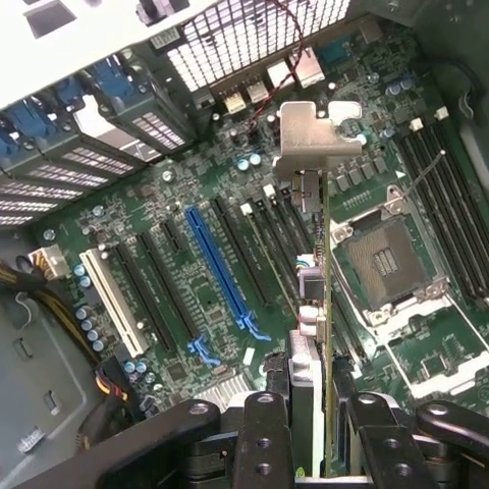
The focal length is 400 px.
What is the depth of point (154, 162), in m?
0.30
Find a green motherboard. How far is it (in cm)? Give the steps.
Location: (137, 218)
Endpoints: (134, 387), (478, 185)
Apparent span = √((478 - 134)² + (387 - 185)²) = 399 px
Real span ≈ 30.5 cm
Depth = focal length · real span / apparent span = 400 · 30.5 / 399 = 30.6 cm
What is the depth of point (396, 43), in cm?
29.7
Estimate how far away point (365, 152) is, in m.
0.30
